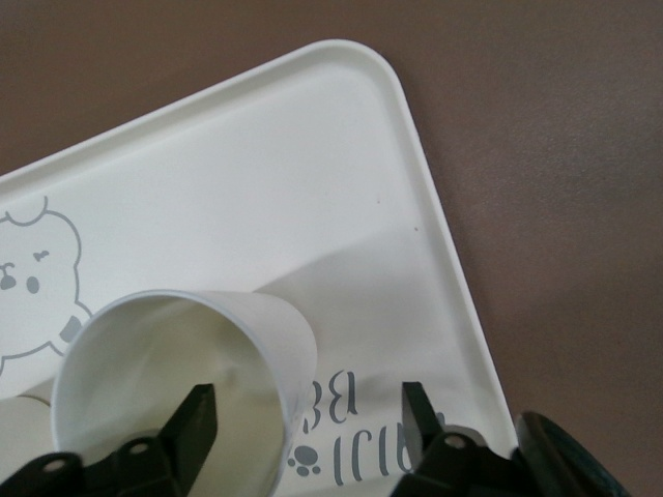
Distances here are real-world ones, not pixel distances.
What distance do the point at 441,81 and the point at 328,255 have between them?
9.7cm

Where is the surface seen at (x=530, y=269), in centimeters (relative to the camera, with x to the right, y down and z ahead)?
(8.8, 0.9, 17.9)

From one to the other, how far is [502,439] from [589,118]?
0.481 ft

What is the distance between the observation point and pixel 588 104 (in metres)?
0.17

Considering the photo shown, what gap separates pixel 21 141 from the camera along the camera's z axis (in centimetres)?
22.4

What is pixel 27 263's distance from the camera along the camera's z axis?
0.22 metres

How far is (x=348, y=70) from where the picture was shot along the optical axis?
0.19 metres

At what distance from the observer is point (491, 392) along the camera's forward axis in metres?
0.18

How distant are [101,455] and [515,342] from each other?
16.8 cm

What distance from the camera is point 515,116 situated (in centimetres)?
18.0

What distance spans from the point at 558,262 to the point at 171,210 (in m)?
0.19

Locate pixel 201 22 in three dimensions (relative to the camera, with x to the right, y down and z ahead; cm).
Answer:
(-6.8, -11.8, 20.5)

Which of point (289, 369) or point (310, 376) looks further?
point (310, 376)

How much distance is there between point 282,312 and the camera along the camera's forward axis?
0.561 ft

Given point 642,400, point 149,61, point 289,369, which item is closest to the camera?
point 289,369

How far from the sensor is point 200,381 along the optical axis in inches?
7.49

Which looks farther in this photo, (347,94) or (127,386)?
(347,94)
